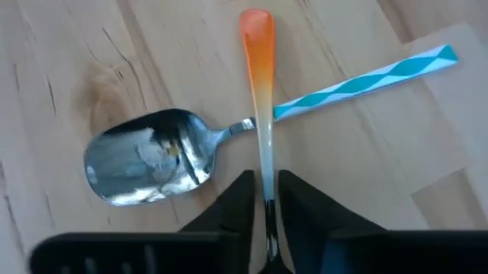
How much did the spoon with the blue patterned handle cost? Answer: Can't tell from the photo.
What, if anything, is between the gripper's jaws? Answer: The metal part of a utensil with an orange-and-white handle is between the jaws.
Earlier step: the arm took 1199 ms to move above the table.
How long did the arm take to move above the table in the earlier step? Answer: It took 1199 ms.
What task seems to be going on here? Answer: The robot seems to be picking up or placing utensils on a wooden surface.
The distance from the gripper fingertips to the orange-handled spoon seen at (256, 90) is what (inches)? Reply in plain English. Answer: I estimate 1.6 in.
